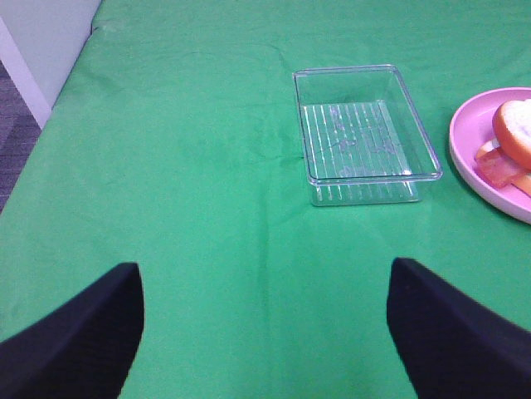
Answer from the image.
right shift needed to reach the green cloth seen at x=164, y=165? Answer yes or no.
no

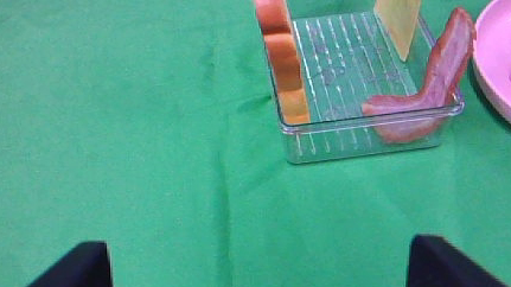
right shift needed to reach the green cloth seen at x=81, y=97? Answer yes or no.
no

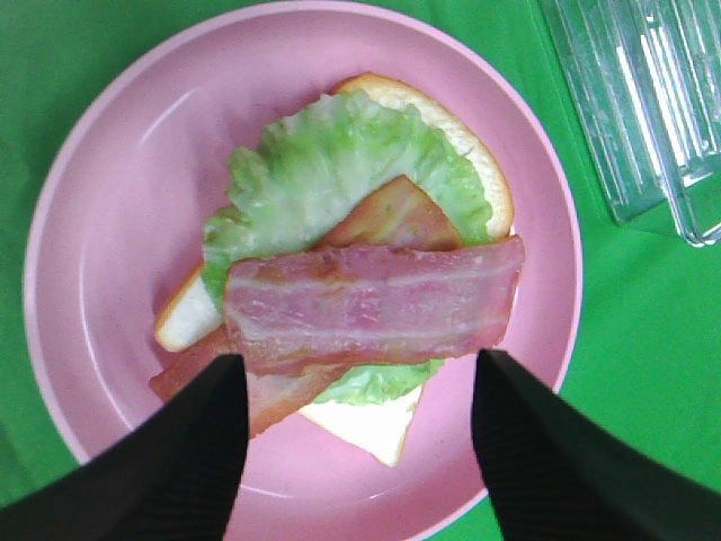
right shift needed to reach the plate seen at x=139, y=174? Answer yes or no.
no

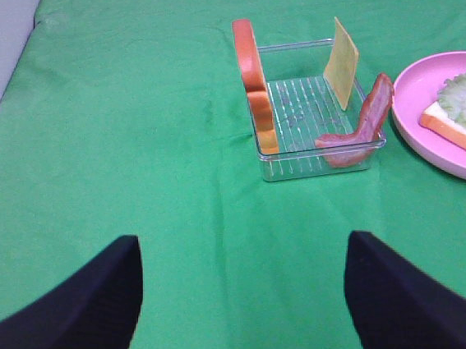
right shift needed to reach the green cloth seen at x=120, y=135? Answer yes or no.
no

